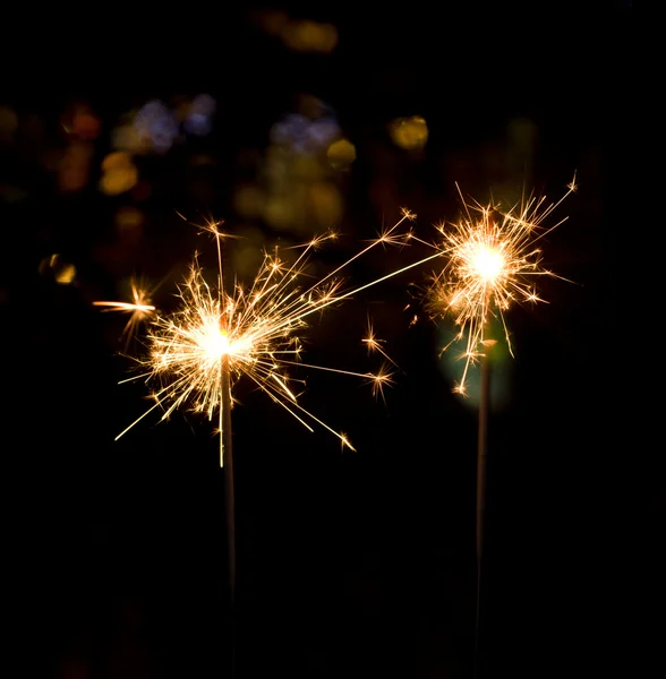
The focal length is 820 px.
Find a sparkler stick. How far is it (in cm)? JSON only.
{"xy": [481, 484], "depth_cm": 29.2}
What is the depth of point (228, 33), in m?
0.345
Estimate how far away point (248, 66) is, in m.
0.347
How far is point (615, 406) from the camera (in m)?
0.370
